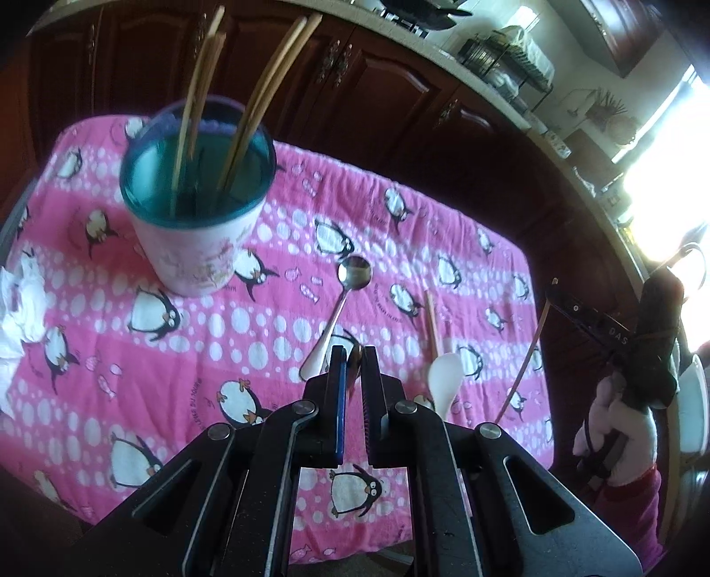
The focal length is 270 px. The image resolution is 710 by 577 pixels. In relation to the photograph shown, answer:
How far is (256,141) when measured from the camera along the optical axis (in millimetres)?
189

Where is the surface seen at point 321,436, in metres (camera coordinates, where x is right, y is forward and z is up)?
(-0.008, 0.070, -0.042)

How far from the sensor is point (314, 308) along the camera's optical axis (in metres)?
0.28

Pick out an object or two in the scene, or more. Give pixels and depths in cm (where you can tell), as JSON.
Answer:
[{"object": "crumpled white tissue", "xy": [19, 305]}, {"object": "metal spoon", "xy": [355, 270], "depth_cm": 32.7}, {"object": "tabletop", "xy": [467, 230], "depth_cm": 42.3}, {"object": "white cup", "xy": [196, 240], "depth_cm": 15.2}, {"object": "single chopstick", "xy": [432, 323], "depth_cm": 33.9}, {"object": "white spoon", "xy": [446, 376], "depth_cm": 28.3}]

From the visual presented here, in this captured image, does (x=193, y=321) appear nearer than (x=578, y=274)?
Yes

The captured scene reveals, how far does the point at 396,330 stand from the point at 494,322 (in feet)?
0.69

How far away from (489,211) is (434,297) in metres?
0.87

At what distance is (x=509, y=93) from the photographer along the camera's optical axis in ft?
3.10

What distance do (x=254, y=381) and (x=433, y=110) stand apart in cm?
97.1

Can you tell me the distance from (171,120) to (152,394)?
0.22 m

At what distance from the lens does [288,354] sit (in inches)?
9.58

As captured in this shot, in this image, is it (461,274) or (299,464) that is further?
(461,274)

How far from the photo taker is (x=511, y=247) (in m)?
0.48

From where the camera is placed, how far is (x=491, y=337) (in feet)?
1.27

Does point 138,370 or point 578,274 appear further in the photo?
point 578,274

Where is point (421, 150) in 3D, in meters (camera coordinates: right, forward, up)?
(0.270, 0.927, 0.535)

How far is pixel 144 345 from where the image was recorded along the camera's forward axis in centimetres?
18.2

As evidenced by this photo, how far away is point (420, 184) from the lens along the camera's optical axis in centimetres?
108.3
